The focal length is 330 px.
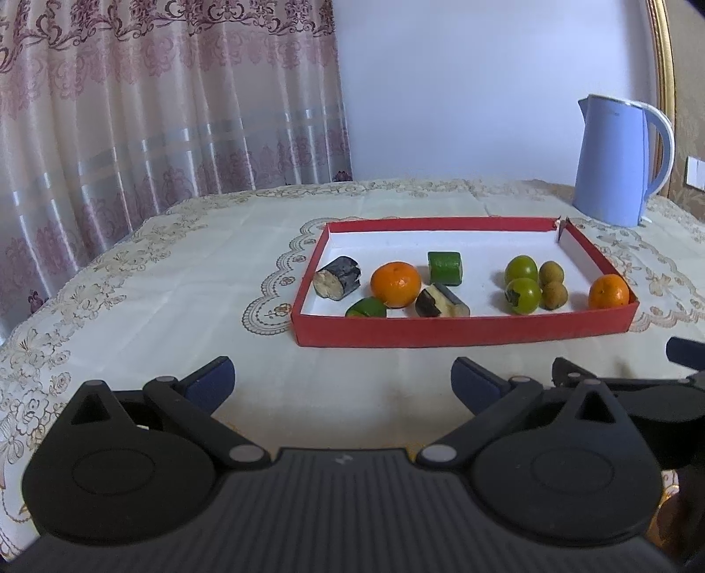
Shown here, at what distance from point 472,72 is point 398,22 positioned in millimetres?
346

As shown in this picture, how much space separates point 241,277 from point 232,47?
852mm

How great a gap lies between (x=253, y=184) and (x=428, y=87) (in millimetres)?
731

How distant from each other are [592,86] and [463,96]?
1.602 ft

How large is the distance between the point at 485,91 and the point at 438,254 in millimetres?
988

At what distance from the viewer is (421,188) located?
2.013 ft

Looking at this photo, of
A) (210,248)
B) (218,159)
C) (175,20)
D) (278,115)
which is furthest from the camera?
(278,115)

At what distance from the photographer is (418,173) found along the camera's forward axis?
1242 mm

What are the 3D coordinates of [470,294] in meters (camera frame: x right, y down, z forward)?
(0.121, 0.015, 0.300)

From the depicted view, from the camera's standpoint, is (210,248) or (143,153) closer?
(210,248)

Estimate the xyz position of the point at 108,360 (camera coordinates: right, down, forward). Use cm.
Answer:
(-23.1, 7.9, 25.4)

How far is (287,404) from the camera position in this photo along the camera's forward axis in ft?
0.69

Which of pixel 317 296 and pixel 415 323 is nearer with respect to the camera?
pixel 415 323

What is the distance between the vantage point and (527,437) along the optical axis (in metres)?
0.06

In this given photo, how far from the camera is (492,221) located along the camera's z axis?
0.38 m

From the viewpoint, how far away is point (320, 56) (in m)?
1.13

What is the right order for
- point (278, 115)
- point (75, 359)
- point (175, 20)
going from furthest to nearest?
point (278, 115) > point (175, 20) > point (75, 359)

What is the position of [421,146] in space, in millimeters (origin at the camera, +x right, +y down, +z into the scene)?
(302, -517, 1182)

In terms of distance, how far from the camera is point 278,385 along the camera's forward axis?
22.7 centimetres

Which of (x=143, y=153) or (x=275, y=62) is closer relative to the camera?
(x=143, y=153)

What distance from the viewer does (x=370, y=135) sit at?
126.6cm

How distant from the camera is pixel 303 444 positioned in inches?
7.15

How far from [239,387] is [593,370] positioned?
0.28 m
